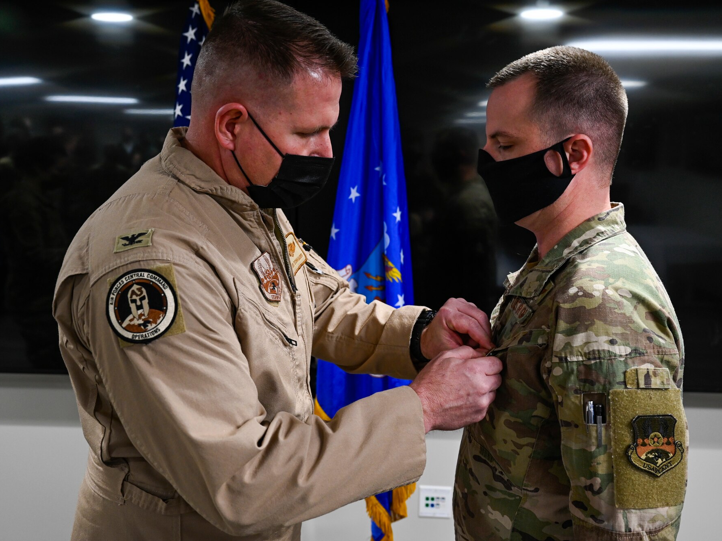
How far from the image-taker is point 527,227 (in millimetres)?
1412

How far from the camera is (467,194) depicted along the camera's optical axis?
8.30 feet

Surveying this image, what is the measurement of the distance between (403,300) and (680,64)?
1542 millimetres

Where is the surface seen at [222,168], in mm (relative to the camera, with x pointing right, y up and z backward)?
(-330, 243, -1326)

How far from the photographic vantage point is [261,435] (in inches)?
41.9

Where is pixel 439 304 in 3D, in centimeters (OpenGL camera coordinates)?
(37, -16, -263)

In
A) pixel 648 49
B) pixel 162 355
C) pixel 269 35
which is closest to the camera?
pixel 162 355

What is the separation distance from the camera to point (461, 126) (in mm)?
2487

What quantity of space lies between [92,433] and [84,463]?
1.71 meters

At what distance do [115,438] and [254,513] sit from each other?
38 cm

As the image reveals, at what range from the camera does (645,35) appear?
2375 mm

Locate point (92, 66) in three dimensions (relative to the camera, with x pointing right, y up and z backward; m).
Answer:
(-1.23, 0.93, -2.54)

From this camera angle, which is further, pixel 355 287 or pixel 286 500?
pixel 355 287

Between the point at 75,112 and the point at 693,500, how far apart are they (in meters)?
3.32

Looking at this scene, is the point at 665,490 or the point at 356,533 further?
the point at 356,533

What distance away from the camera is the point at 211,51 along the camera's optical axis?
1.28m

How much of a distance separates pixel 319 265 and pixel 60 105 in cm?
158

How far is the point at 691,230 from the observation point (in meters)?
2.42

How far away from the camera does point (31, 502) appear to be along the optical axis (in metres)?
2.73

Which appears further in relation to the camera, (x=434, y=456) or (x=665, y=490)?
(x=434, y=456)

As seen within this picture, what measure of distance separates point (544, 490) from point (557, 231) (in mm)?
579

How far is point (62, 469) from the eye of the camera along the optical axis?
8.97ft

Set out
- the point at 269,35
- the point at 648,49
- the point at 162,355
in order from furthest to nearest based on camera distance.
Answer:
the point at 648,49
the point at 269,35
the point at 162,355
